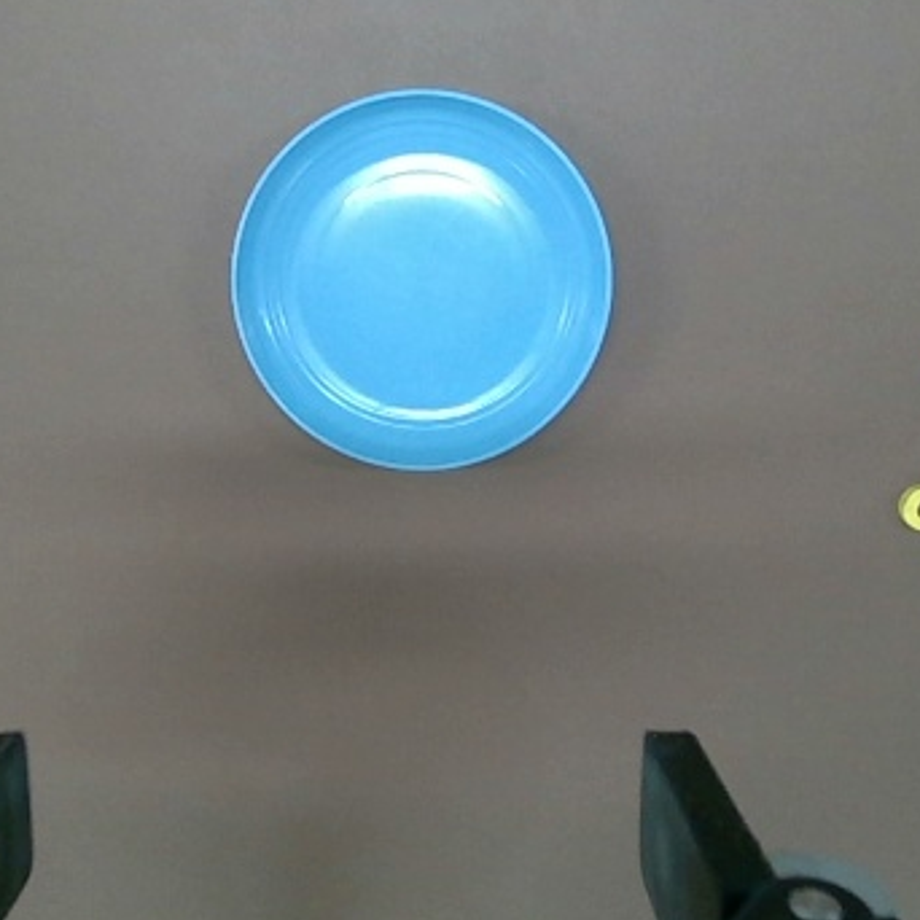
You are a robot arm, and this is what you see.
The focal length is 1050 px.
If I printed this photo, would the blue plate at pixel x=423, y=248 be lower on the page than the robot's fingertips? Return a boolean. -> false
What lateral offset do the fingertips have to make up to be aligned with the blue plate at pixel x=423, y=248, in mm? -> right: 20
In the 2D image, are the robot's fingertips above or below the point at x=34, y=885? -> above
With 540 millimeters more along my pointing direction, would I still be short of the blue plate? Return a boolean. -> false
